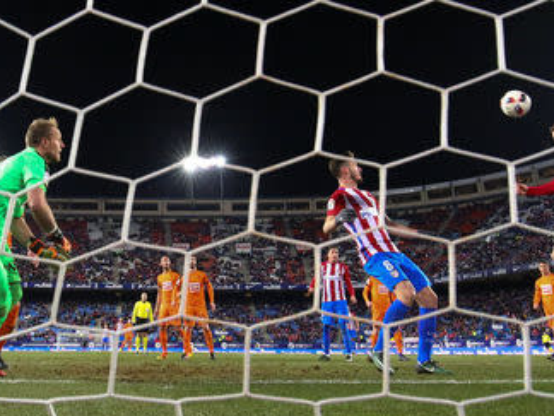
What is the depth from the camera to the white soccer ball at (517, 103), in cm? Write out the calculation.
Edge pixels: (499, 103), (531, 103)
Physical span across the line of sight ≈ 28.3 cm
Span in pixels = 531 - 499 = 32 px
Focal length ≈ 520 px
Distance = focal length * physical span / span in pixels = 520 * 28.3 / 32 = 459.9 cm
